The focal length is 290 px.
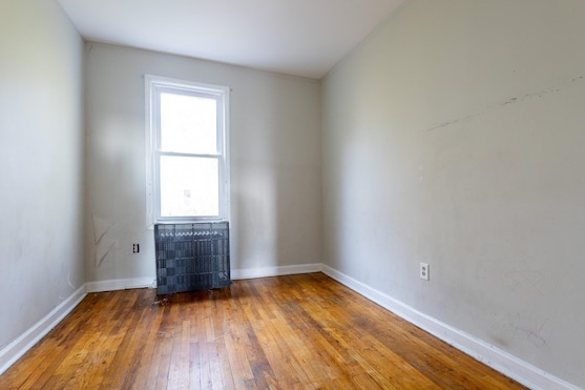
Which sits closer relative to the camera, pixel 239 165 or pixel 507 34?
pixel 507 34

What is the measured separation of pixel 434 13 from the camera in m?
2.02

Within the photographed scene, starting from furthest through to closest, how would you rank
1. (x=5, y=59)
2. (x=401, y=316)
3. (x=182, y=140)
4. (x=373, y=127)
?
(x=182, y=140) > (x=373, y=127) > (x=401, y=316) > (x=5, y=59)

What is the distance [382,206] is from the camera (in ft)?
8.49

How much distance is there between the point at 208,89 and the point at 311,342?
9.43 feet

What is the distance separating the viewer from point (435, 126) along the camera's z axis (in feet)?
6.65

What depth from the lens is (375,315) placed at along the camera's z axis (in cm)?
237

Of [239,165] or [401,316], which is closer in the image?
[401,316]

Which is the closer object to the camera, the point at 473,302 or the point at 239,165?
the point at 473,302

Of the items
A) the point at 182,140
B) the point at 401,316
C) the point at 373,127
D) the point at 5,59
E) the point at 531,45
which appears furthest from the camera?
the point at 182,140

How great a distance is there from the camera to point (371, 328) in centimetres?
214

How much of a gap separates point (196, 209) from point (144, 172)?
673 mm

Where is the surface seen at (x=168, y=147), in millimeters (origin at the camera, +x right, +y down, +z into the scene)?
(-1384, -531, 3278)

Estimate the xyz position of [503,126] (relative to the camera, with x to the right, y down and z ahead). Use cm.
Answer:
(119, -38, 157)

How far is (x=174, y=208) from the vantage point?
3293 millimetres

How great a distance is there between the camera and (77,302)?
8.85 ft

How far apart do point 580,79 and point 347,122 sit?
208 cm

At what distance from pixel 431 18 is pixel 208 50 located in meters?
2.22

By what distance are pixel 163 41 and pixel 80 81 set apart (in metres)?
0.88

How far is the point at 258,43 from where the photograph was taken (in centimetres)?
297

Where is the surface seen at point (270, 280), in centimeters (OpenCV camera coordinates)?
(-25, 101, 343)

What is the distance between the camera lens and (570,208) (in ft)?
4.23

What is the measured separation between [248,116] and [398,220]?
219 centimetres
